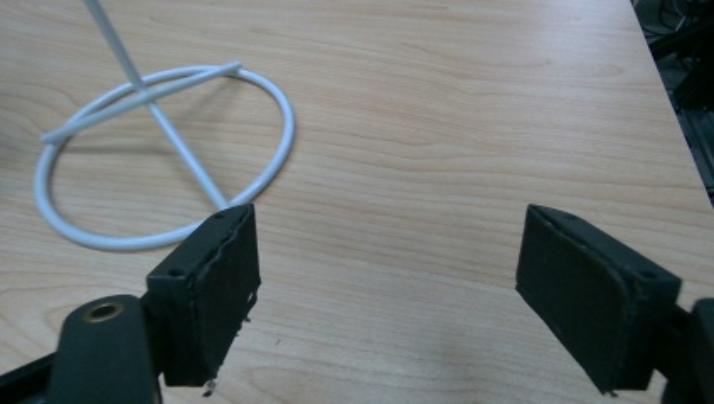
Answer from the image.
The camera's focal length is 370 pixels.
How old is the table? I can't tell the table's age from the photo.
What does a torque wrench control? How tightly a fastener is turned
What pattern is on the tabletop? It has a light wood grain pattern with fine streaks.
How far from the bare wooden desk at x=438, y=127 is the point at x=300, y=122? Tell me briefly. I get 77 mm.
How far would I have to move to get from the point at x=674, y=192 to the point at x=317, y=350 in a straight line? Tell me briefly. I get 174 mm.
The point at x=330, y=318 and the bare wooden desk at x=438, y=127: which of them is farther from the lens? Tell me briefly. The bare wooden desk at x=438, y=127 is further.
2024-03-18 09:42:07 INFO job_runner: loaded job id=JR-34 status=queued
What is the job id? JR-34
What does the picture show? A white ring with crossing rods sits on a light wooden surface, with two black gripper fingers in the foreground.
